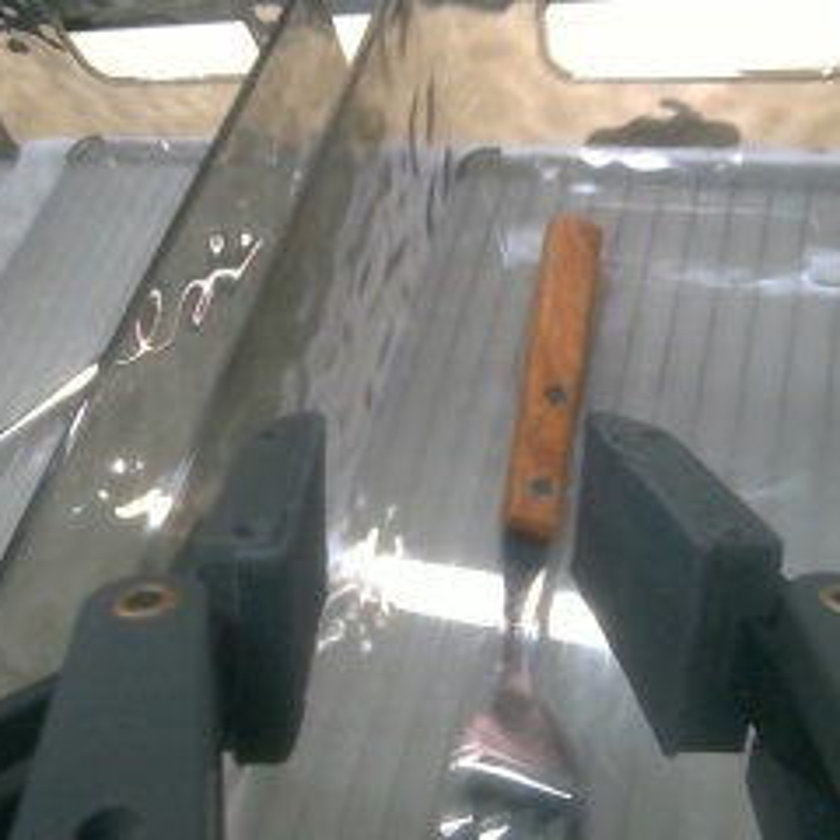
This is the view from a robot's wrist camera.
To move the wooden handle farther from the frame's centre, would a right or left pan of the camera help?
Left.
Pulling the wooden handle to centre it in the picture: is the trailing edge its right or left side?
Right.
